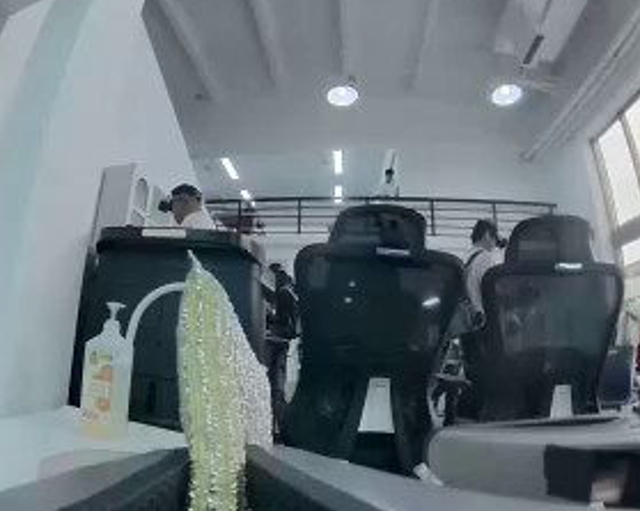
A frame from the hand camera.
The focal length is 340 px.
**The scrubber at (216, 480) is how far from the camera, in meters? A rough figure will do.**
Relative to the camera, the scrubber at (216, 480) sits at a depth of 0.08 m.

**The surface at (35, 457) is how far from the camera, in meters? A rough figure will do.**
Relative to the camera, the surface at (35, 457) sits at a depth of 0.38 m.

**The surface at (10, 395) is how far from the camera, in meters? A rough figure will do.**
Relative to the camera, the surface at (10, 395) sits at a depth of 0.52 m.

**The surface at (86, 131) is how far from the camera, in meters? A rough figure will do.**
Relative to the camera, the surface at (86, 131) sits at a depth of 0.79 m.

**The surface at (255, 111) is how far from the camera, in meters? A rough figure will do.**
Relative to the camera, the surface at (255, 111) sits at a depth of 5.89 m.

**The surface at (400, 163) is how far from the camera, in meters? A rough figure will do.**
Relative to the camera, the surface at (400, 163) sits at a depth of 6.38 m.

